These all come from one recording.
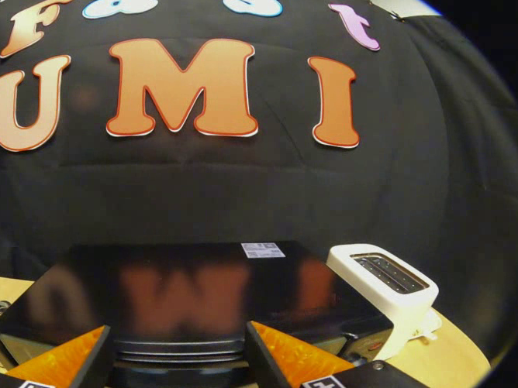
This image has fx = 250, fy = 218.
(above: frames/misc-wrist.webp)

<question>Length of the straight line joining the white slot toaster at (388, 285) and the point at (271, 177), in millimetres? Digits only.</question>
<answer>382</answer>
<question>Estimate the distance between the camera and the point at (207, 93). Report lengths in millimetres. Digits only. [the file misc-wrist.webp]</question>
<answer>533</answer>
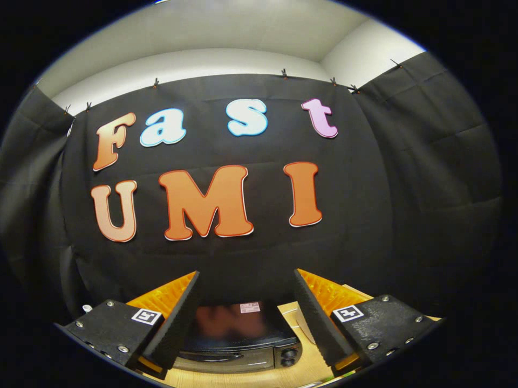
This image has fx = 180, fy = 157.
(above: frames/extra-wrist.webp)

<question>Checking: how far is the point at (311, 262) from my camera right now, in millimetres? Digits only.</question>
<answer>661</answer>
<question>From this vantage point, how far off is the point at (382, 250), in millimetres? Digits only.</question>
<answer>734</answer>
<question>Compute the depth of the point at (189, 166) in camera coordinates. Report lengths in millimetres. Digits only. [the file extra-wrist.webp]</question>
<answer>648</answer>
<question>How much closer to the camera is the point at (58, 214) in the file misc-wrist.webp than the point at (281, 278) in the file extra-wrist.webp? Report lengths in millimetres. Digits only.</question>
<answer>153</answer>
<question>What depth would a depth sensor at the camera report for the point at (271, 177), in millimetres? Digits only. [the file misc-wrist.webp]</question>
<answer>598</answer>
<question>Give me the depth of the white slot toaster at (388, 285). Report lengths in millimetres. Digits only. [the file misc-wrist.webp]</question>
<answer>295</answer>
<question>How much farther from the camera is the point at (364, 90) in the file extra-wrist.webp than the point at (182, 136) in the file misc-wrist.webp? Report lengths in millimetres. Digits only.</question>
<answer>361</answer>
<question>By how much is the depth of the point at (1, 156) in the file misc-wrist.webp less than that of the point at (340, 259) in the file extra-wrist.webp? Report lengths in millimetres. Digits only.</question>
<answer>275</answer>
